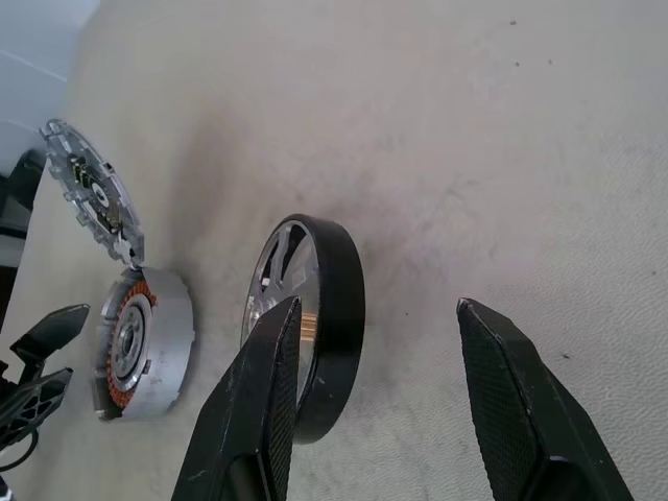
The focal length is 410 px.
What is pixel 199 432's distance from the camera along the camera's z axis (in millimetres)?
66

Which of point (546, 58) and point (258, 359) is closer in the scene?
point (258, 359)

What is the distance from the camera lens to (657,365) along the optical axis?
0.319ft

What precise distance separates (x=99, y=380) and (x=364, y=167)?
0.226 meters

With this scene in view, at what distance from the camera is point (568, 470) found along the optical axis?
6.0cm

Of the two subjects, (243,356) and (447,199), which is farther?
(447,199)

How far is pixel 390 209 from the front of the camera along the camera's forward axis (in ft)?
0.541

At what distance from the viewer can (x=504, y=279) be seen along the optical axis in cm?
12.7

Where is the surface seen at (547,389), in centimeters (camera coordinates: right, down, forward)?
(3.8, 2.4, 7.0)

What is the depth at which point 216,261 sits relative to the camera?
0.245m

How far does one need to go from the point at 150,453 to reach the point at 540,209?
0.828 feet

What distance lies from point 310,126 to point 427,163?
81mm

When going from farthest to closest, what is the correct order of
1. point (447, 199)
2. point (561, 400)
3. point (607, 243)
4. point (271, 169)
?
1. point (271, 169)
2. point (447, 199)
3. point (607, 243)
4. point (561, 400)

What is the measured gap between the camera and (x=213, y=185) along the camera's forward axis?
0.889 feet

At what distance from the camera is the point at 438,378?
13.2 centimetres

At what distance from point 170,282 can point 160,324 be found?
32 millimetres

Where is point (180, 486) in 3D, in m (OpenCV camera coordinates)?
(-0.023, 0.036, 0.062)

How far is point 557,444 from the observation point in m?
0.062

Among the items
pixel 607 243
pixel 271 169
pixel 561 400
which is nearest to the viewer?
pixel 561 400

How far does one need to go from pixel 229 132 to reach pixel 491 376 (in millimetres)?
239

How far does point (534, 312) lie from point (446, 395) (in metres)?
0.037

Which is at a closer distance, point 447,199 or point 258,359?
point 258,359

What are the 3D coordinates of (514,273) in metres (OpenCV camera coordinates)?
(0.057, 0.008, 0.125)
